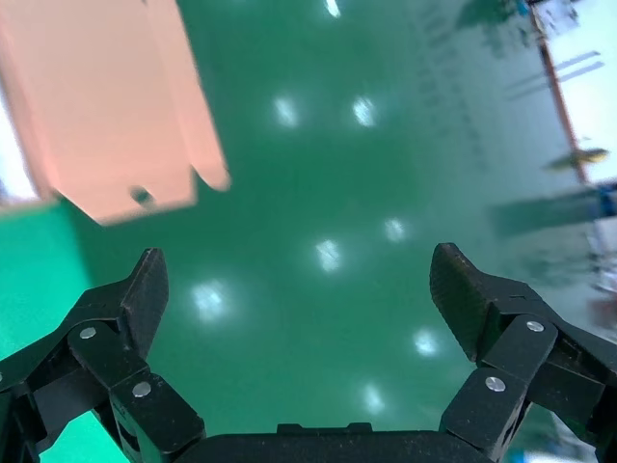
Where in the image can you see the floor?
(300, 269)

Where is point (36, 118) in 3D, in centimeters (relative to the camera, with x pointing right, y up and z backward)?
(-28.1, 11.7, -40.9)

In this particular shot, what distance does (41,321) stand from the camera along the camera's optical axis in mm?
420

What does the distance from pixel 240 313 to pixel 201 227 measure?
0.137 m

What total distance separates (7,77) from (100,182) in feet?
0.464

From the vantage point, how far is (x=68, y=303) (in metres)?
0.445

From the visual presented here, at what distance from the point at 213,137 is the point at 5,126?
243 millimetres

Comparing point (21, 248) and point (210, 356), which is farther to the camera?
point (210, 356)

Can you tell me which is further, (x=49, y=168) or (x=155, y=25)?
(x=155, y=25)

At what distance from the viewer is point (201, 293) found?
1.835ft

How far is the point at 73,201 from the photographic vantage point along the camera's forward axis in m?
0.432

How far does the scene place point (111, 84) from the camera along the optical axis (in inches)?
18.51

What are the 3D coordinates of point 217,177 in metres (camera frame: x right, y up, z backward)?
(-0.126, 0.073, -0.569)

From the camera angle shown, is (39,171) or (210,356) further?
(210,356)

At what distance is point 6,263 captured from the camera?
0.408 metres

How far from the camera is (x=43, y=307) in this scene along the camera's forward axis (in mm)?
425

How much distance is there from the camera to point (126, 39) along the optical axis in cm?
49.0

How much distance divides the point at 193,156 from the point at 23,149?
193mm
